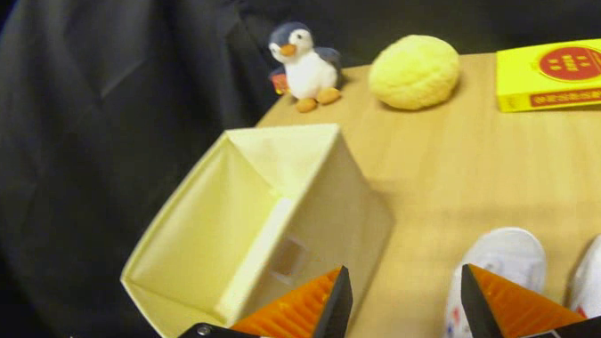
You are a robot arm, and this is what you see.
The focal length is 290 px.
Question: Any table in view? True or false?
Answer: true

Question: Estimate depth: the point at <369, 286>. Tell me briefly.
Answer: Seen from the camera, the point at <369, 286> lies at a depth of 31 cm.

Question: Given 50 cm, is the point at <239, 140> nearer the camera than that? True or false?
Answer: true

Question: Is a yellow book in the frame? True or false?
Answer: true

